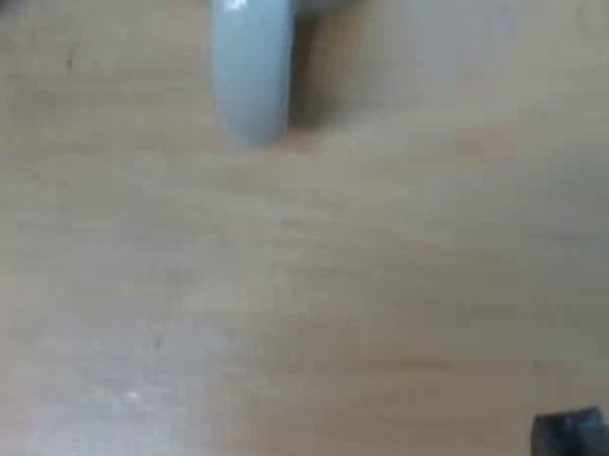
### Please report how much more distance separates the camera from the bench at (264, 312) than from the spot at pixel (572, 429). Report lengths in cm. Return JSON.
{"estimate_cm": 19.4}

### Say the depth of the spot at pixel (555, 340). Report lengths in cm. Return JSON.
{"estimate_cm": 30.7}

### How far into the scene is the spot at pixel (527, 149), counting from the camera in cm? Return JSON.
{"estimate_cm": 31.6}

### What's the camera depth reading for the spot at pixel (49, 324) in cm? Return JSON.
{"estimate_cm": 30.9}

